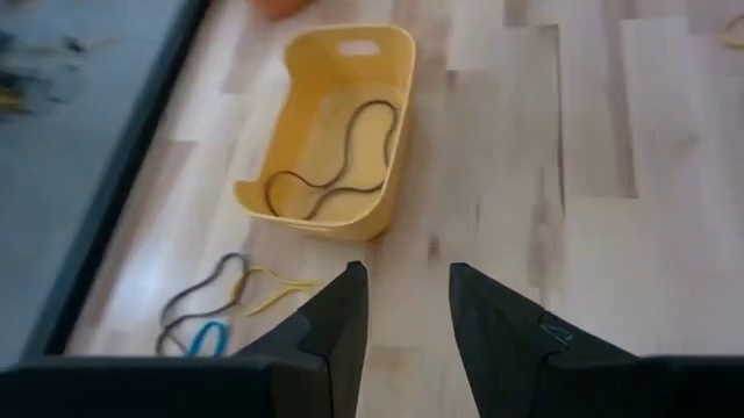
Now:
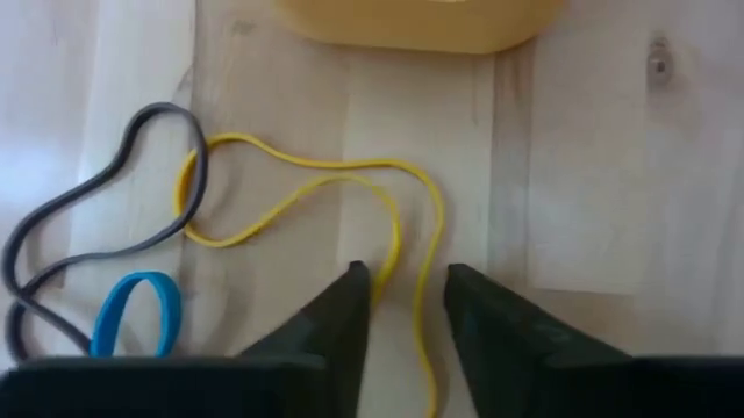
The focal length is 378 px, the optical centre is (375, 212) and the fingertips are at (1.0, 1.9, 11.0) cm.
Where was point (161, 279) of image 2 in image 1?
[220, 325]
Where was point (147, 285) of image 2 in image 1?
[213, 329]
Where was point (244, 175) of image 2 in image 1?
[260, 285]
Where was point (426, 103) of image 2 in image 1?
[337, 260]
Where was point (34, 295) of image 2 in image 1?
[169, 330]
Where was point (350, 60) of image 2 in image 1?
[310, 242]
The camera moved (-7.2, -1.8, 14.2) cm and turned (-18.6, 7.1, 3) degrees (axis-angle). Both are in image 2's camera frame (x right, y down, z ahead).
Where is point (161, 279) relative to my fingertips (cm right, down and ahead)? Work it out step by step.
In image 1: (220, 325)
Lens distortion: small
With the camera's turn undone = (220, 325) rotated by (18.6, -7.1, -3) degrees = (174, 211)
Disparity in y = 211 - 279 = -68 px
Pixels from centre = 211 - 212 = -1 px
Depth = (focal length * move down - pixels from centre * move ahead) / disparity = (378 * (-1.8) - (-1) * 14.2) / (-68) = (-680.4 - (-14.2)) / (-68) = -666.2 / (-68) = 9.8 cm
Right of the camera = (x - centre x) * depth / focal length = (161 - 375) * 9.8 / 378 = -5.5 cm
Down from the camera = (y - centre y) * depth / focal length = (279 - 212) * 9.8 / 378 = 1.7 cm
Offset = (right, down, depth) - fingertips = (-5.5, 1.7, 9.8) - (1.0, 1.9, 11.0) = (-6.5, -0.2, -1.2) cm
Is that point where the fingertips would close? no
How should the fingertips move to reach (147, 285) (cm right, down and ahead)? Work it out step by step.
In image 1: (213, 329)
Lens distortion: small
With the camera's turn undone = (213, 329) rotated by (18.6, -7.1, -3) degrees = (167, 215)
Disparity in y = 215 - 285 = -70 px
Pixels from centre = 215 - 212 = 3 px
Depth = (focal length * move down - pixels from centre * move ahead) / disparity = (378 * (-1.8) - 3 * 14.2) / (-70) = (-680.4 - 42.6) / (-70) = -723 / (-70) = 10.3 cm
Right of the camera = (x - centre x) * depth / focal length = (147 - 375) * 10.3 / 378 = -6.2 cm
Down from the camera = (y - centre y) * depth / focal length = (285 - 212) * 10.3 / 378 = 2.0 cm
Offset = (right, down, depth) - fingertips = (-6.2, 2.0, 10.3) - (1.0, 1.9, 11.0) = (-7.2, 0.1, -0.7) cm
Is that point where the fingertips would close? no
